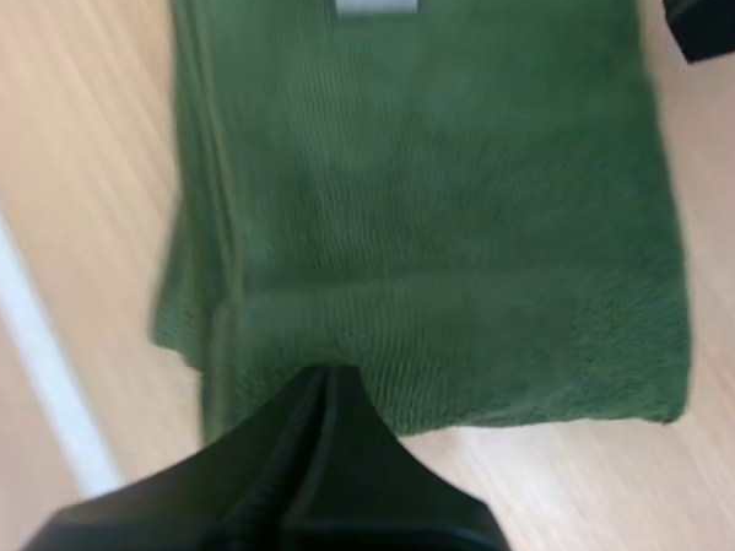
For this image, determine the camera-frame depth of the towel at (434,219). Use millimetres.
186 mm or so.

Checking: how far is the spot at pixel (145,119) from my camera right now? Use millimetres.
The depth is 194 mm.

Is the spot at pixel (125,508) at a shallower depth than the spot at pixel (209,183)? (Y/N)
Y.

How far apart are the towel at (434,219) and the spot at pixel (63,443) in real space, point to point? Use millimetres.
approx 161 mm

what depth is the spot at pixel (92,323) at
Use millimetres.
183 mm, roughly.

